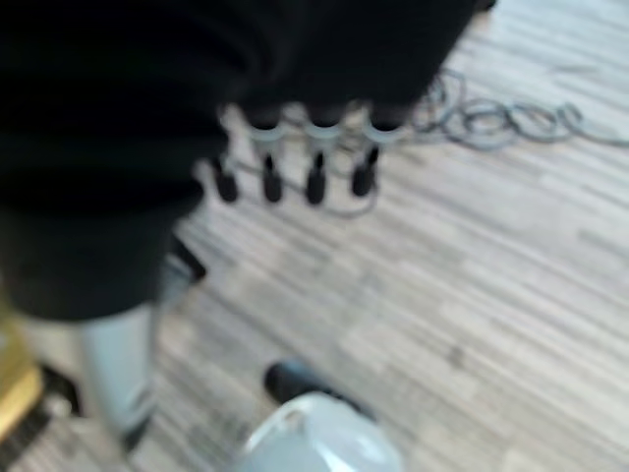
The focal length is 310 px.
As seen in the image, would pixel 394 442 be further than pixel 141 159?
Yes

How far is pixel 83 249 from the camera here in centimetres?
8.1

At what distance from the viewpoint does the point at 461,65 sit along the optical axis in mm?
921

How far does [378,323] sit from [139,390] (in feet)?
1.682

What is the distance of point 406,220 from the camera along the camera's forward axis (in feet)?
2.234

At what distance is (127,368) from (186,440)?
49.4cm

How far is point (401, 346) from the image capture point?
554 millimetres

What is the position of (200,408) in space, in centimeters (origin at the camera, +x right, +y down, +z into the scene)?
(-16.6, 25.9, 51.8)

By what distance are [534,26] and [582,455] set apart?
1.228 metres

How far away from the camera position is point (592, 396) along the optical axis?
0.507 m

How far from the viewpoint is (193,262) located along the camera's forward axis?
1.897 feet

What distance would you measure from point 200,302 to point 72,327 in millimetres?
544

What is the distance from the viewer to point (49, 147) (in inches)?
3.47

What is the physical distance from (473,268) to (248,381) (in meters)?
0.480

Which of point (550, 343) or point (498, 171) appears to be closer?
point (550, 343)

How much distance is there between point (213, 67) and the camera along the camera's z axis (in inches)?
2.73

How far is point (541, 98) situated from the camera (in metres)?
0.848

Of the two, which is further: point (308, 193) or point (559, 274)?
point (559, 274)

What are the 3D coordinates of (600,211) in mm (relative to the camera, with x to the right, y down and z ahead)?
(653, -87, 677)

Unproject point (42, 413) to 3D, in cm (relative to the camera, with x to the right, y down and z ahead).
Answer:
(-42.9, 26.9, 51.7)

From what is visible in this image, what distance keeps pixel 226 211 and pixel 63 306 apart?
25.31 inches

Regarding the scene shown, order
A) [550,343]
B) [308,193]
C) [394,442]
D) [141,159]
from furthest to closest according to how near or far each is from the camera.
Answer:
1. [550,343]
2. [394,442]
3. [308,193]
4. [141,159]

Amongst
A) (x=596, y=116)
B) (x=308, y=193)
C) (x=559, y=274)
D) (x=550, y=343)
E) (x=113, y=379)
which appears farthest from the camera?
(x=596, y=116)
